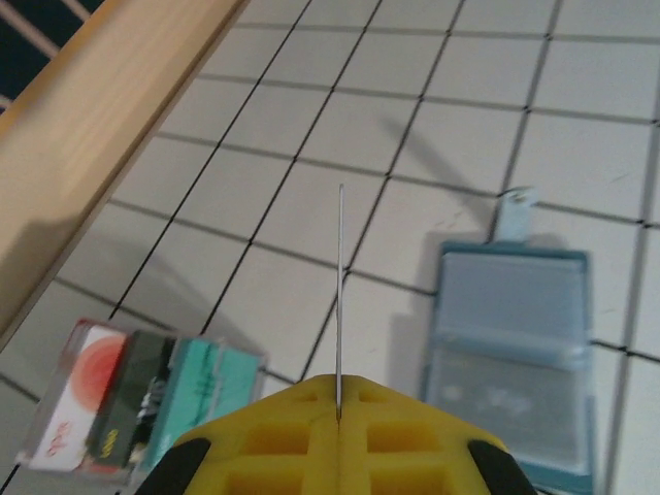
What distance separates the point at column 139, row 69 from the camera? 0.498 metres.
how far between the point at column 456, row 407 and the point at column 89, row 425 0.243 metres.
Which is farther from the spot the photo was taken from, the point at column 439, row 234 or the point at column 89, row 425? The point at column 439, row 234.
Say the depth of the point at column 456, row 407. 0.265 metres.
